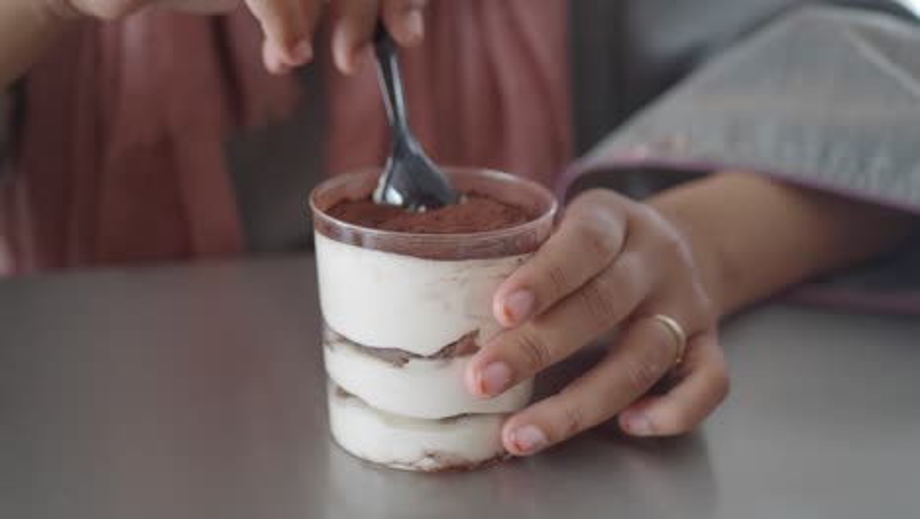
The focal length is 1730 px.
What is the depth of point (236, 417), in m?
0.552
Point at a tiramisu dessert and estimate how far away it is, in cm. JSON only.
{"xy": [417, 315], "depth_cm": 49.7}
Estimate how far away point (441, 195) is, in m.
0.539
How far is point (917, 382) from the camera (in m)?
0.589
